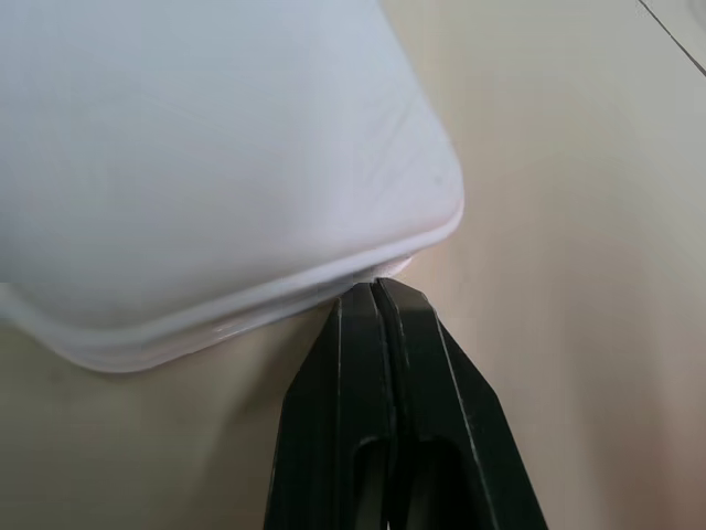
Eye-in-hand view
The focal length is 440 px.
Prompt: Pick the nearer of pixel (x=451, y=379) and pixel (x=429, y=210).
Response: Pixel (x=451, y=379).

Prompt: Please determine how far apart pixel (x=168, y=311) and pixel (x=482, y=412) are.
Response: 0.052 metres.

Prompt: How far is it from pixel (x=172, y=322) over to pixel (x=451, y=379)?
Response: 0.047 metres.

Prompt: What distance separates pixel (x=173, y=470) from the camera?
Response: 0.074 metres.

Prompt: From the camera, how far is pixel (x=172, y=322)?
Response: 0.074 metres.

